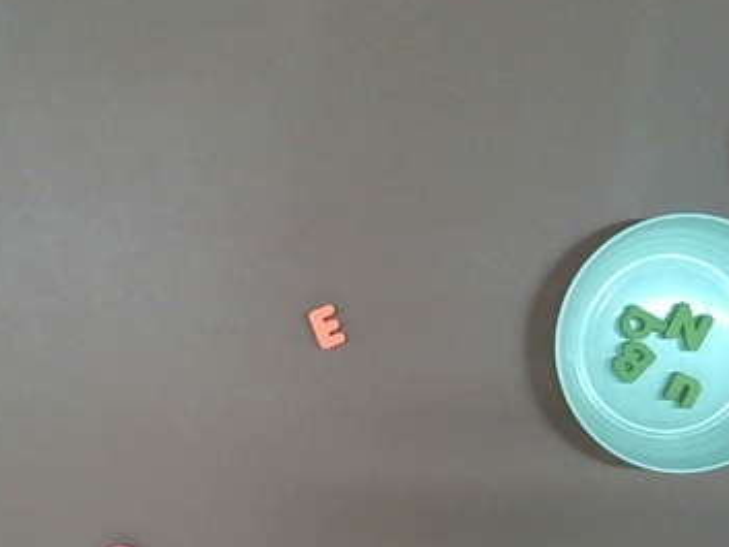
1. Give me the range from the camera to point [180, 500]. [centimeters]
61.1
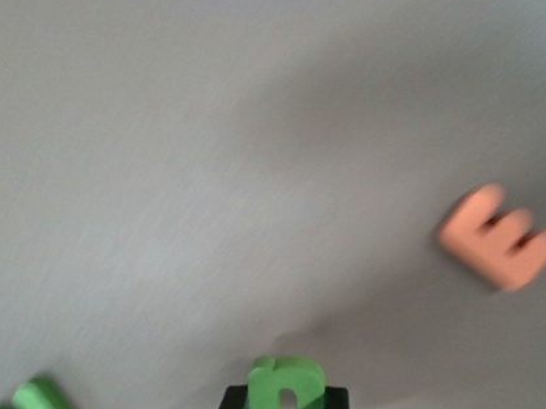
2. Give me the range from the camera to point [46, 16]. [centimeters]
17.5
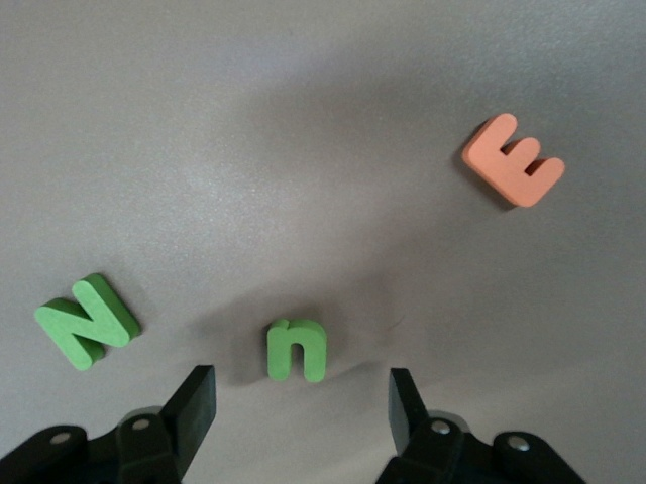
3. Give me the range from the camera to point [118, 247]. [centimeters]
15.5
